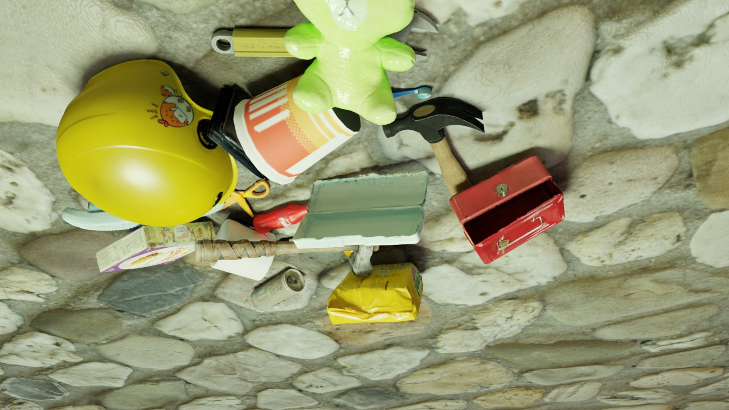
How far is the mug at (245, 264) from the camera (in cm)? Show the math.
Edge pixels: (220, 225), (275, 241)
Actual size ≈ 10.5 cm
Apparent size = √((275 - 220)² + (241 - 225)²) = 57 px
Focal length ≈ 520 px
Depth = focal length × actual size / apparent size = 520 × 10.5 / 57 = 95.8 cm
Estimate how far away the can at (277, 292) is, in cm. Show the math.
Edge pixels: (251, 305), (302, 273)
Actual size ≈ 12.8 cm
Apparent size = √((302 - 251)² + (305 - 273)²) = 60 px
Depth = focal length × actual size / apparent size = 520 × 12.8 / 60 = 110.9 cm
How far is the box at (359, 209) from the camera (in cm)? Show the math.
Edge pixels: (298, 225), (424, 219)
Actual size ≈ 19.1 cm
Apparent size = √((424 - 298)² + (225 - 219)²) = 126 px
Depth = focal length × actual size / apparent size = 520 × 19.1 / 126 = 78.8 cm
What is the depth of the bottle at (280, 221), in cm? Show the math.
Edge pixels: (253, 226), (307, 209)
Actual size ≈ 9.8 cm
Apparent size = √((307 - 253)² + (226 - 209)²) = 57 px
Depth = focal length × actual size / apparent size = 520 × 9.8 / 57 = 89.4 cm
